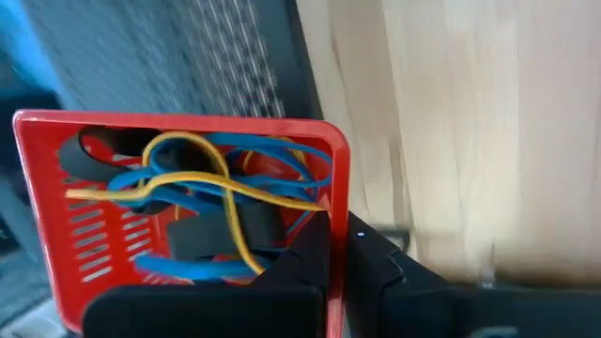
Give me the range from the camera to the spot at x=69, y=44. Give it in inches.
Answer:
Maybe 9.3 inches.
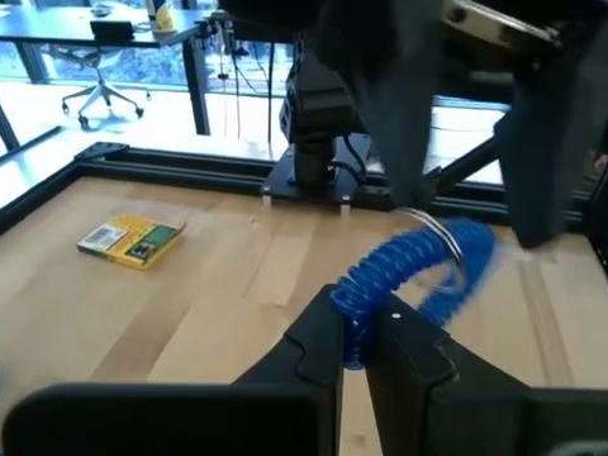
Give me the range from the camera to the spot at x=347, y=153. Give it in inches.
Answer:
Maybe 23.1 inches.
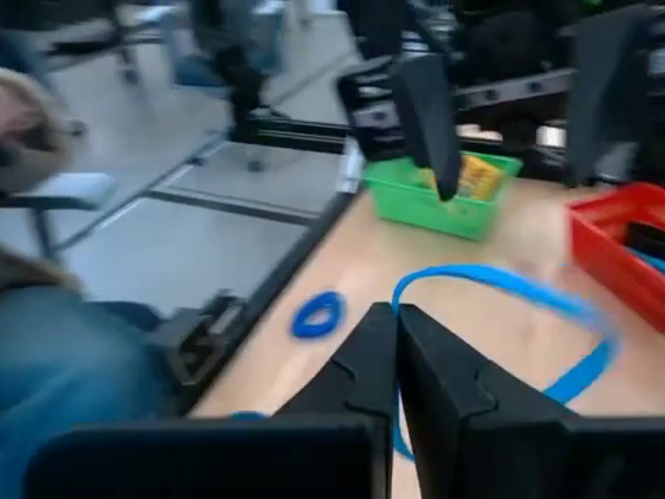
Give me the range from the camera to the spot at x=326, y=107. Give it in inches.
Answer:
Maybe 124.8 inches.
